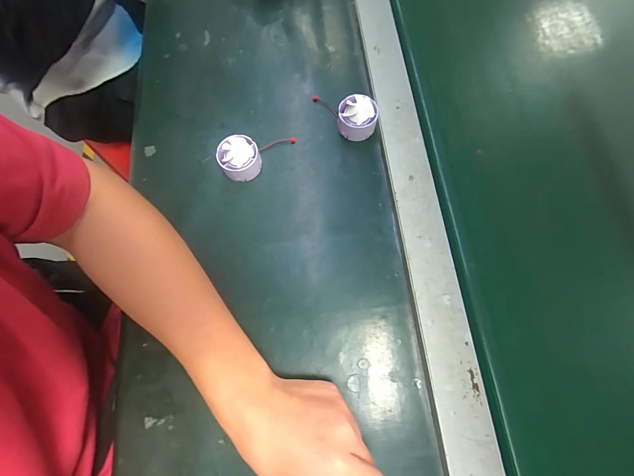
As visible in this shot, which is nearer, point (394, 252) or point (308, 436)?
point (308, 436)

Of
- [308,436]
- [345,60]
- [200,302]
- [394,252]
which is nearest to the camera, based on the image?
[308,436]

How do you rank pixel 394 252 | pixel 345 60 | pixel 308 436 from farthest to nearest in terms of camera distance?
pixel 345 60, pixel 394 252, pixel 308 436

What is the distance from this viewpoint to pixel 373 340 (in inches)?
11.90

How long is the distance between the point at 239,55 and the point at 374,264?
0.334 m

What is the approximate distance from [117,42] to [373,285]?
605 mm

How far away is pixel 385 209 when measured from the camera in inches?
13.60

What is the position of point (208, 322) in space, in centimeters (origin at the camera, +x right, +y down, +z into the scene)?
(-9.6, 7.4, 26.6)

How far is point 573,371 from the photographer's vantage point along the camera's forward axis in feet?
2.502

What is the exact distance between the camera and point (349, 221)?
0.339m

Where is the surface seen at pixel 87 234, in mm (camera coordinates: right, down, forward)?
(-197, -3, 259)

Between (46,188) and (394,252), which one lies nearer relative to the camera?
(46,188)

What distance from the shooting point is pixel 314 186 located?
13.97 inches

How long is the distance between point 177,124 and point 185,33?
0.147 m

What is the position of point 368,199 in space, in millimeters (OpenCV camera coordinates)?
(59, -44, 346)

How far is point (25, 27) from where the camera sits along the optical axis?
36.5 cm

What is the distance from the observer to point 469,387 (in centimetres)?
28.7

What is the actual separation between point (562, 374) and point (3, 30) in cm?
123.7

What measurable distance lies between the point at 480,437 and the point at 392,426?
0.079 meters

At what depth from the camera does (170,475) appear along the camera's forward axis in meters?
0.273

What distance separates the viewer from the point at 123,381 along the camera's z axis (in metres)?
0.298

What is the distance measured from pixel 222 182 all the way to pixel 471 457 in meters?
0.374

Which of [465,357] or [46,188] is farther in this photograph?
[465,357]
